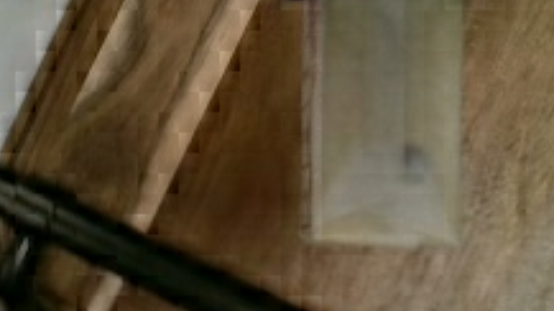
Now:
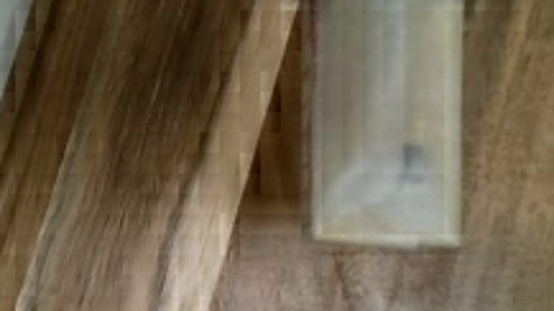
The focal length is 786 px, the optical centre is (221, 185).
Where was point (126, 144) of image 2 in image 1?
out of view
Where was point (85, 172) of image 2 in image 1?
out of view
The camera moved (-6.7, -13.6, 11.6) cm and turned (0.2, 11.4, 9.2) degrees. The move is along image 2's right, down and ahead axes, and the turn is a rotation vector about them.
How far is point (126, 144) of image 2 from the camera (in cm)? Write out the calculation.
Match in image 1: out of view, so can't triangulate
Estimated depth: about 27.6 cm
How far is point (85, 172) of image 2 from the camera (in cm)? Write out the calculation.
Match in image 1: out of view, so can't triangulate
Estimated depth: about 27.5 cm
